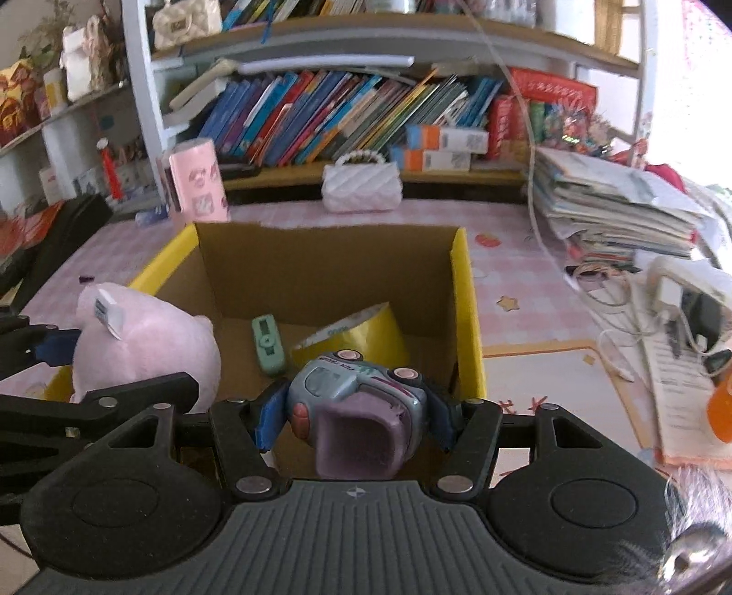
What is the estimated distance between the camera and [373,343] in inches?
8.60

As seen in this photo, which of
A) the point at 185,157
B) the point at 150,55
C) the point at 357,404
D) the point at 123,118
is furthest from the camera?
the point at 123,118

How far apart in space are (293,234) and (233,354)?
0.442 feet

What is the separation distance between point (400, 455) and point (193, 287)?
0.882ft

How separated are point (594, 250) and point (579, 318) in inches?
5.65

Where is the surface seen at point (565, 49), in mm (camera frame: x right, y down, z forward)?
(382, -458, 394)

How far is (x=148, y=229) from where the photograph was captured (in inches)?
22.50

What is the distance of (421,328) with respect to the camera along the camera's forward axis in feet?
1.029

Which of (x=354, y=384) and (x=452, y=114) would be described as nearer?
(x=354, y=384)

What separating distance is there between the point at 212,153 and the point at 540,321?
1.464 feet

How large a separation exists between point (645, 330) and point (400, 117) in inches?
20.69

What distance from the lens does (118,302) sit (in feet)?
0.416

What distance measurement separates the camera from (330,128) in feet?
1.929

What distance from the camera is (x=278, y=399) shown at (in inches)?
4.46

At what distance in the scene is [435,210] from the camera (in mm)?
539

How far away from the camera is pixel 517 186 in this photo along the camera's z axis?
567mm

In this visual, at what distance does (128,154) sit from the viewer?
69.6 centimetres

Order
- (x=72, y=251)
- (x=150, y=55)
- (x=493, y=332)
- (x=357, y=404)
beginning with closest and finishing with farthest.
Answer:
1. (x=357, y=404)
2. (x=493, y=332)
3. (x=150, y=55)
4. (x=72, y=251)

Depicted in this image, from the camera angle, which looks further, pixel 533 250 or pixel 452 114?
pixel 452 114

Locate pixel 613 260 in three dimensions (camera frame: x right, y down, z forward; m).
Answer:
(0.378, -0.063, 0.388)

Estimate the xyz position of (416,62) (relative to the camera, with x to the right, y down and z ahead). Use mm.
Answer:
(127, -483, 551)

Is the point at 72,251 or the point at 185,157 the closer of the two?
the point at 185,157

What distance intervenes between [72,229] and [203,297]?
534mm
